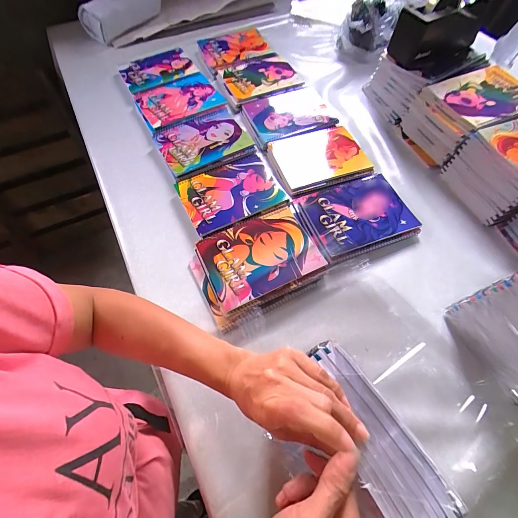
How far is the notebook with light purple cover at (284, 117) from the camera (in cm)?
69.8
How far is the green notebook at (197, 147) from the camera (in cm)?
64.7
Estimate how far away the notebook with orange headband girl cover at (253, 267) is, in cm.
51.3
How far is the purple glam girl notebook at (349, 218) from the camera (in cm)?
56.5
